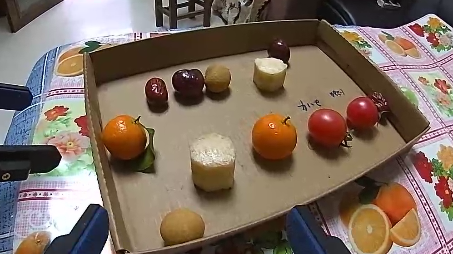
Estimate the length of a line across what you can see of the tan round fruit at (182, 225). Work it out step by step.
True size ≈ 2.7 cm
Opposite edges: (160, 232), (202, 219)
Apparent size = √((202 − 160)² + (232 − 219)²) = 44 px
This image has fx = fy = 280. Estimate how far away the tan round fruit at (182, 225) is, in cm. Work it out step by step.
Distance from the camera = focal length × true size ÷ apparent size = 280 × 2.7 ÷ 44 = 17.2 cm
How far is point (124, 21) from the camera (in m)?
2.111
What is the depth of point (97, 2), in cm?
241.5
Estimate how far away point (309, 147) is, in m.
0.230
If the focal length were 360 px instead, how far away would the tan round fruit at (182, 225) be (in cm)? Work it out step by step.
Distance from the camera = focal length × true size ÷ apparent size = 360 × 2.7 ÷ 44 = 22.1 cm
